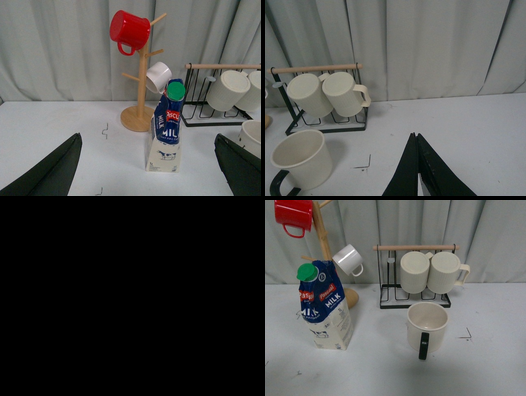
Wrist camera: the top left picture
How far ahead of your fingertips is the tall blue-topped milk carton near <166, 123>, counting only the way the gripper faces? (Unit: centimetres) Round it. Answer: 14 centimetres
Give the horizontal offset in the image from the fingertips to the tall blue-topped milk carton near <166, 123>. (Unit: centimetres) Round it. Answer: right: 5 centimetres
